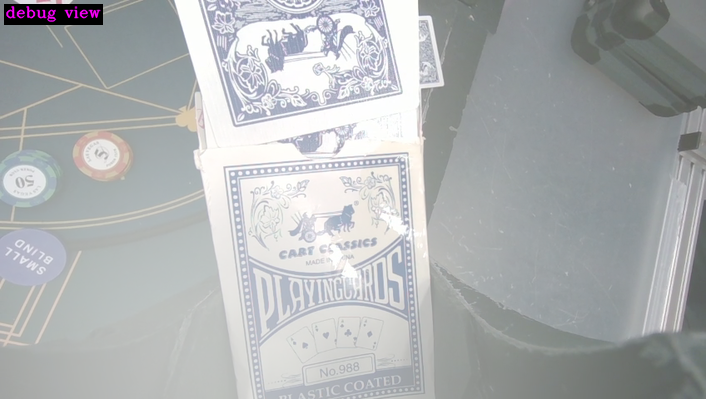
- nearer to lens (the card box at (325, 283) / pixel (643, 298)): the card box at (325, 283)
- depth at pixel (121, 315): 30.9 centimeters
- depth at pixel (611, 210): 51.4 centimeters
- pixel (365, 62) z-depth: 10.6 centimeters
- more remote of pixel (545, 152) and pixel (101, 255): pixel (545, 152)
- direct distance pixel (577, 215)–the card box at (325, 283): 49.8 centimeters
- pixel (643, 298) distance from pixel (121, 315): 66.8 centimeters
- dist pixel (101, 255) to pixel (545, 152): 51.7 centimeters
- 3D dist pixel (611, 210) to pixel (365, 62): 55.1 centimeters
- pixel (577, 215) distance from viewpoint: 49.2 centimeters
